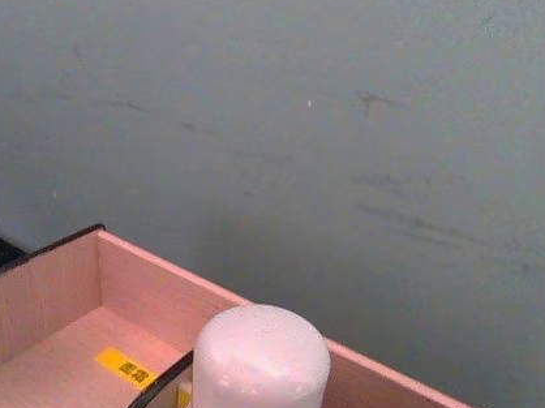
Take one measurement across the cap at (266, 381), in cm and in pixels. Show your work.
Real size ~ 3.3 cm
Edge pixels: (192, 379), (325, 384)
Size in the image = sqrt((325 - 192)**2 + (384 - 379)**2) = 133 px
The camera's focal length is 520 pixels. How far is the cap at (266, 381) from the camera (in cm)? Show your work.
Distance from the camera = focal length * real size / size in the image = 520 * 3.3 / 133 = 12.9 cm
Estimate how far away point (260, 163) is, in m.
0.327
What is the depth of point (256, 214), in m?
0.346
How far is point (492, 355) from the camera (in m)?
0.291
